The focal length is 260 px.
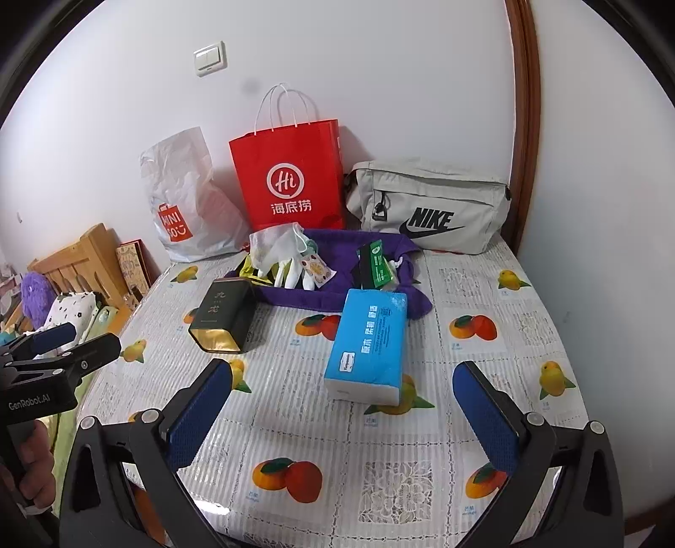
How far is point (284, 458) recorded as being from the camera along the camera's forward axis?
0.256m

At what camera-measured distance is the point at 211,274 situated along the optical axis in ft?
1.830

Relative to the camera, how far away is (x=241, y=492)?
216 millimetres

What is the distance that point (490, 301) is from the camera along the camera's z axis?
1.376ft

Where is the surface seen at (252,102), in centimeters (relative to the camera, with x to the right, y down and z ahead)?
(-22.6, -46.1, 50.3)

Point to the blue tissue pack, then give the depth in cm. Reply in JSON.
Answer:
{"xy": [368, 342], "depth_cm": 31.1}

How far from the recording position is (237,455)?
0.256 m

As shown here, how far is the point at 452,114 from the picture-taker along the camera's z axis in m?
0.506

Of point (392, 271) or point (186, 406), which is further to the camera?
point (392, 271)

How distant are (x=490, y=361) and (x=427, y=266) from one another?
0.788ft

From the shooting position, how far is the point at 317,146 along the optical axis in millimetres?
479

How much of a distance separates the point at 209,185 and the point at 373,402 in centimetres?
55.6

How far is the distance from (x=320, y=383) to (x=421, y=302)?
0.212 meters

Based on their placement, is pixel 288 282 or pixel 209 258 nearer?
pixel 288 282

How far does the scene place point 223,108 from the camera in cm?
50.5

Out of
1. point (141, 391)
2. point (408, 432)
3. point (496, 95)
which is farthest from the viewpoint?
point (496, 95)

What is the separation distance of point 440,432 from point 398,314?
16.6 centimetres

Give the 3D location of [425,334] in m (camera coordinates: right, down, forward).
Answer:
(0.126, 0.074, 0.381)
